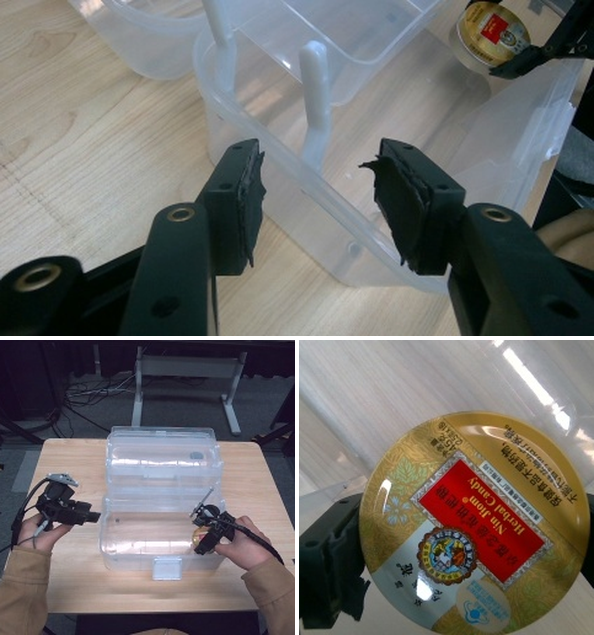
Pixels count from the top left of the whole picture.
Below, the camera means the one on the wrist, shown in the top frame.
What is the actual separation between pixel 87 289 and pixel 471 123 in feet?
1.181

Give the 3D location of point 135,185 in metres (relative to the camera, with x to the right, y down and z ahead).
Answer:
(-0.116, 0.012, 0.217)

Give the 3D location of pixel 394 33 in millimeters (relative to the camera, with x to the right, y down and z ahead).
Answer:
(113, -158, 352)

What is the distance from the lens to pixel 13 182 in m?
0.199

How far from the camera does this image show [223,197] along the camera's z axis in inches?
3.10

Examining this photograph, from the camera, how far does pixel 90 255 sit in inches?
7.64

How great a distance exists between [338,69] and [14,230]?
8.66 inches

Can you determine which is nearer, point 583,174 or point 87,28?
point 87,28

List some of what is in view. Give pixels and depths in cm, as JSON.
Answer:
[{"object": "tin", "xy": [492, 33], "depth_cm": 27.9}]

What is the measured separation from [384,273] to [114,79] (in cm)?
24.9

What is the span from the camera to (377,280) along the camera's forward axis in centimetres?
19.2

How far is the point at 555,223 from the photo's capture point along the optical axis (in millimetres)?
366

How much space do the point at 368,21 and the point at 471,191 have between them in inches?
9.38

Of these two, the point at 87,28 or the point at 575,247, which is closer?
the point at 87,28

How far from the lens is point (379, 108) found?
11.89 inches

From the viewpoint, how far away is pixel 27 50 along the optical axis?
0.235 m

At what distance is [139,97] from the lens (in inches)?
9.59

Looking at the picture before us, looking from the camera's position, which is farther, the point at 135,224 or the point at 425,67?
the point at 425,67
